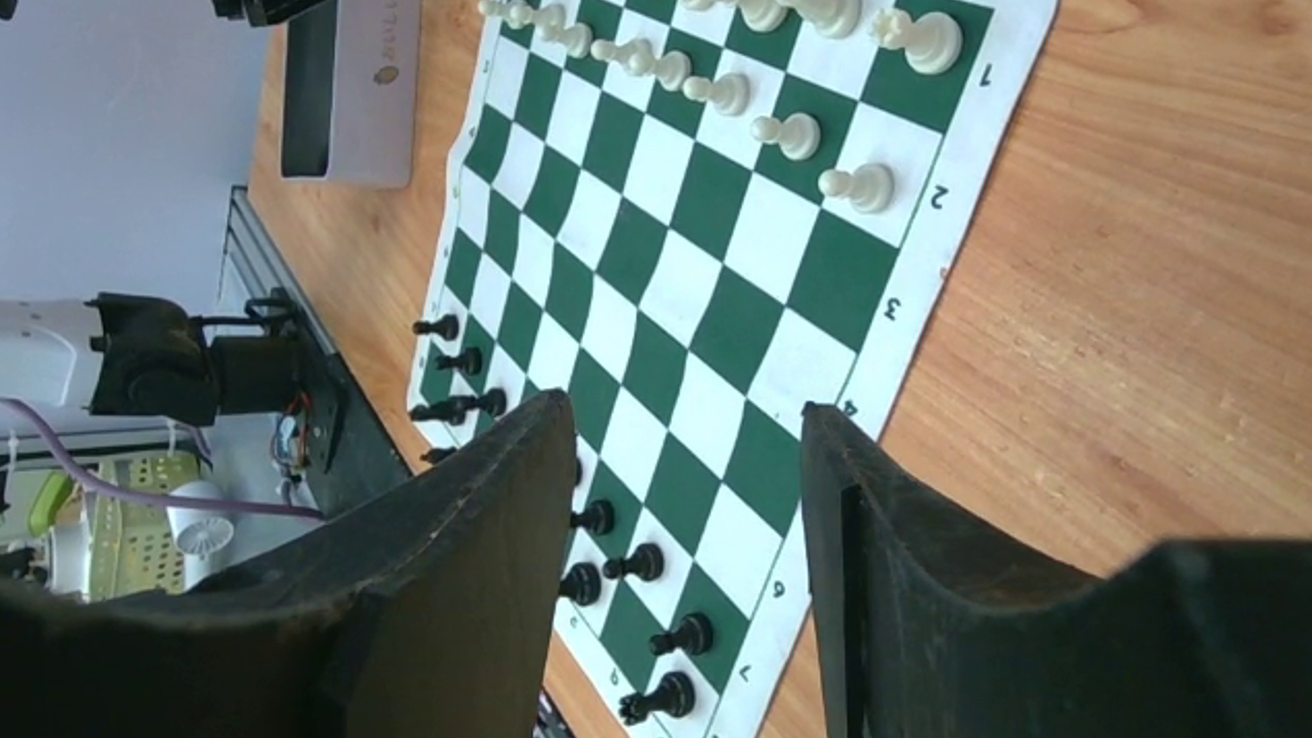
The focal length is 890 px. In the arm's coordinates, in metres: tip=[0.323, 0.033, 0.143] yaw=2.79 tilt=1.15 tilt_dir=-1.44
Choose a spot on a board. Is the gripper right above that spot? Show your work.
Board: at (658, 278)
Spot straight below the gripper: (1050, 394)
Gap right in the picture ~ -0.169 m
Gap up in the picture ~ 0.043 m
Picture right, in the arm's axes = (cos(yaw), sin(yaw)) = (cos(2.79), sin(2.79)) = (-0.939, 0.344)
Picture up, in the arm's axes = (-sin(yaw), cos(yaw)) = (-0.344, -0.939)
Move = gap right * picture right + gap up * picture up = -0.169 * (-0.939, 0.344) + 0.043 * (-0.344, -0.939) = (0.144, -0.099) m
Goal = tip + move = (0.323, 0.033) + (0.144, -0.099) = (0.467, -0.066) m
Distance to move = sqrt(0.144**2 + (-0.099)**2) = 0.175 m
Lined up (within 0.02 m)? 0.175 >= 0.02, so no
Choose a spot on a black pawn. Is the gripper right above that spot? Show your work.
Black pawn: at (693, 635)
Spot straight below the gripper: (1050, 394)
Gap right in the picture ~ -0.147 m
Gap up in the picture ~ -0.096 m
Picture right, in the arm's axes = (cos(yaw), sin(yaw)) = (cos(2.79), sin(2.79)) = (-0.939, 0.344)
Picture up, in the arm's axes = (-sin(yaw), cos(yaw)) = (-0.344, -0.939)
Move = gap right * picture right + gap up * picture up = -0.147 * (-0.939, 0.344) + (-0.096) * (-0.344, -0.939) = (0.171, 0.040) m
Goal = tip + move = (0.323, 0.033) + (0.171, 0.040) = (0.494, 0.073) m
Distance to move = sqrt(0.171**2 + 0.040**2) = 0.176 m
Lined up (within 0.02 m)? 0.176 >= 0.02, so no
